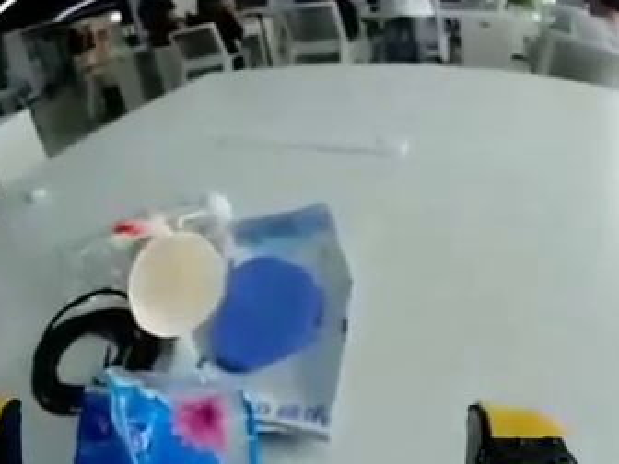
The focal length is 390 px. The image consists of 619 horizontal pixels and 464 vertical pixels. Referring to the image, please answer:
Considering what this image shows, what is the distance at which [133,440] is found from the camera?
0.152 metres

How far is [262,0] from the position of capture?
11.053ft

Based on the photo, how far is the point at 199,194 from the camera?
1.566 ft

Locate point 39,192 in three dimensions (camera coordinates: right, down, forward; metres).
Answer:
(-0.465, -0.072, 0.560)

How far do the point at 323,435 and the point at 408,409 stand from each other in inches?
2.22

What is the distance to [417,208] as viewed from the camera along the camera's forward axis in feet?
1.295

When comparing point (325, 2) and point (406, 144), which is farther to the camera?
point (325, 2)

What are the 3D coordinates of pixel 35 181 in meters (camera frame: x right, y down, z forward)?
(-0.539, -0.105, 0.636)

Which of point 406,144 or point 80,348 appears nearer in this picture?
point 80,348

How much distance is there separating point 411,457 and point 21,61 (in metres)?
5.638

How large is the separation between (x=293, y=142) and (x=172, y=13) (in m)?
3.241

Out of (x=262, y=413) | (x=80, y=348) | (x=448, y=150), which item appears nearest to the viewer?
(x=262, y=413)

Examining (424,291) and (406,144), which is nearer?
(424,291)

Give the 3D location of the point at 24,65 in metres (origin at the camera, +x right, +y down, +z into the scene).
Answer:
(-3.595, -2.250, 3.749)

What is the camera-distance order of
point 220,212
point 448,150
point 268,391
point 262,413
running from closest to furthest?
point 262,413
point 268,391
point 220,212
point 448,150

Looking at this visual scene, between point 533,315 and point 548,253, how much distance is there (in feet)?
0.276

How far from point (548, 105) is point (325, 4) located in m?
2.203

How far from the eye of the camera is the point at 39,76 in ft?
12.901

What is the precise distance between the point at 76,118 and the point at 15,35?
1.531 metres

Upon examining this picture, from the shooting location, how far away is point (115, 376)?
0.165 m

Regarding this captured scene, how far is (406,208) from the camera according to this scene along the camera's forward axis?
1.304ft

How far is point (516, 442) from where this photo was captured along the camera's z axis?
7.5cm

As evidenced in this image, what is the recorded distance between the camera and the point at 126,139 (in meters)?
0.747
